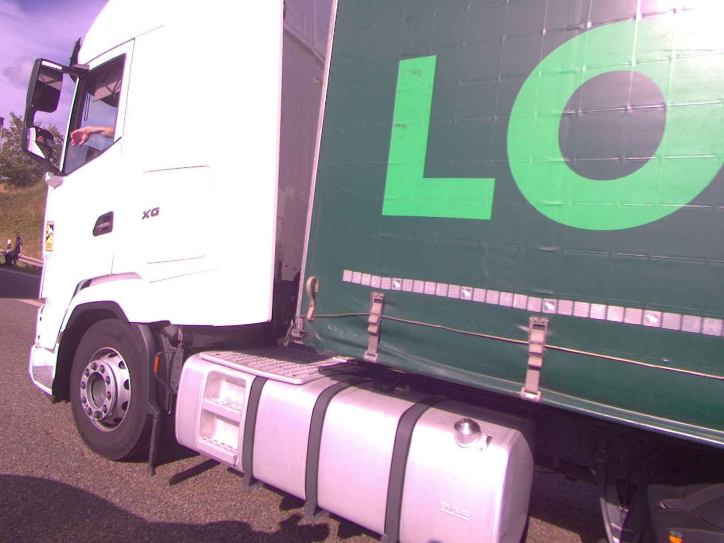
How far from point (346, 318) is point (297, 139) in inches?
59.2

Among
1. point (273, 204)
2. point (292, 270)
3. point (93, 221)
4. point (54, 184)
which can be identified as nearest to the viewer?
point (273, 204)

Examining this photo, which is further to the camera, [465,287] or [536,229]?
[465,287]

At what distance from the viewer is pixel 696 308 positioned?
4.86 feet

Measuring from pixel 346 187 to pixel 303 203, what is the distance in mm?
1044

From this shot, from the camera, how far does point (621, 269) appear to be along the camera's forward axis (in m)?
1.61

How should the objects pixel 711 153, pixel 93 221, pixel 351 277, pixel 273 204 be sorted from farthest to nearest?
pixel 93 221 > pixel 273 204 > pixel 351 277 > pixel 711 153

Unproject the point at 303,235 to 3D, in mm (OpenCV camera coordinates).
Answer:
(-416, -246, 3156)

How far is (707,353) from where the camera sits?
55.8 inches

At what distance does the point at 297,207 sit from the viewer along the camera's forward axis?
3081 millimetres

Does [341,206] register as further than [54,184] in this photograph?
No

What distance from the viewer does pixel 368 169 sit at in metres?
2.14

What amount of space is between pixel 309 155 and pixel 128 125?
4.34 ft

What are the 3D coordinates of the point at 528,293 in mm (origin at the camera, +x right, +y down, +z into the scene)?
(639, 84, 1718)

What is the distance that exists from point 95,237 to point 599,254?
337cm

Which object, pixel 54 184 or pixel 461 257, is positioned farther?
pixel 54 184

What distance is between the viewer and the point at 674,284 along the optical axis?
4.95 ft

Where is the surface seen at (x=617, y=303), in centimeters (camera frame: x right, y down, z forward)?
(91, 11, 160)

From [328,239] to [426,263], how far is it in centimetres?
52

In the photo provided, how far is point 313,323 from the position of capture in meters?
2.24

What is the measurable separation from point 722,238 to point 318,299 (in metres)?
1.59

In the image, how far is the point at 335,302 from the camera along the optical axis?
2148 millimetres

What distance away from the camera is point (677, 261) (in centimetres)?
150
